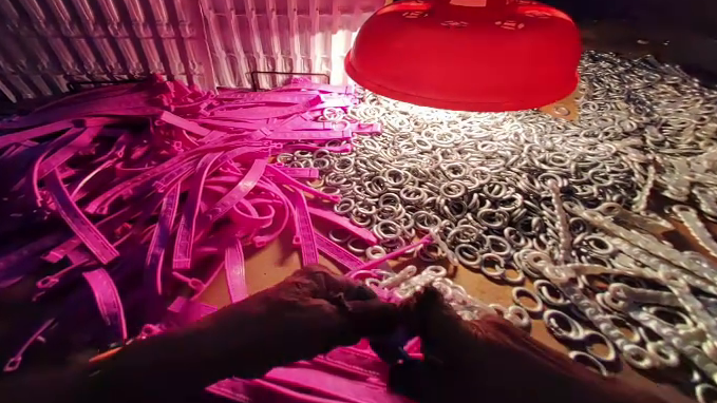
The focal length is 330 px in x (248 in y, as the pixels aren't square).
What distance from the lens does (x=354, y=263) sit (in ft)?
1.396

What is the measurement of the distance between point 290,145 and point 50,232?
0.355 meters

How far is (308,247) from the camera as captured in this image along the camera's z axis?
0.431 m

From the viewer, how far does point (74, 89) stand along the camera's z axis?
485 mm

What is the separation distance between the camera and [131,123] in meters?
0.503

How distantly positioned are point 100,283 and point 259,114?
0.368 m

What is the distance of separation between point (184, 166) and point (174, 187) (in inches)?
1.50

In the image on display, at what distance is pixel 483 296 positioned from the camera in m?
0.430

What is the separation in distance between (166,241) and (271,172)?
0.597 ft

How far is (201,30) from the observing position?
425 millimetres

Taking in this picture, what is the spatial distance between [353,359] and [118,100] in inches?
23.38

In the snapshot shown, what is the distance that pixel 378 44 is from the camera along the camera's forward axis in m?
0.326

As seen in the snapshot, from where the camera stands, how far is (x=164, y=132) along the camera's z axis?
46.1 cm

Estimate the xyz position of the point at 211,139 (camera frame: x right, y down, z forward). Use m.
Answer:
(-0.223, -0.122, 0.457)

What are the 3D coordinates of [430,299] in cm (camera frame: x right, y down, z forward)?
(4.1, 7.6, 23.8)

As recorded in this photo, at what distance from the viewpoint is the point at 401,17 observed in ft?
1.034

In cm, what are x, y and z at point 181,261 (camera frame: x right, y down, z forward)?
(-19.7, 8.7, 36.9)

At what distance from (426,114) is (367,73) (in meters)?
0.197
